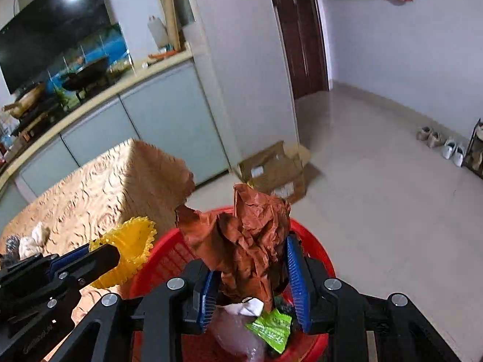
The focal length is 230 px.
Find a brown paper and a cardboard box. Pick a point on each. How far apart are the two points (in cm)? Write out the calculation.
Brown paper: pixel (242, 245), depth ≈ 9.5 cm
Cardboard box: pixel (275, 171), depth ≈ 98.3 cm
Gap in the image plane ≈ 13.2 cm
Depth gap = 98.3 - 9.5 = 88.8 cm
Total distance = √(gap in the image plane² + depth gap²) = √(13.2² + 88.8²) = 89.8 cm
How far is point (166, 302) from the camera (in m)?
0.065
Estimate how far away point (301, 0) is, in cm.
141.3
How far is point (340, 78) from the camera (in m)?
1.935
